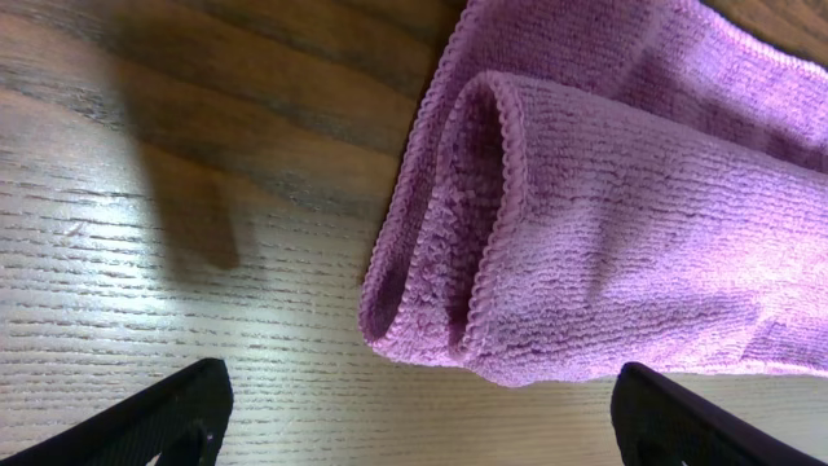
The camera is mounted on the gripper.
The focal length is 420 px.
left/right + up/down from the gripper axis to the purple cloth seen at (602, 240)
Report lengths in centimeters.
Move the gripper 4.7 cm to the right and 2.4 cm up.
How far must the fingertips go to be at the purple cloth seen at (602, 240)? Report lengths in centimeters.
Around 5.8 cm, I'd say.
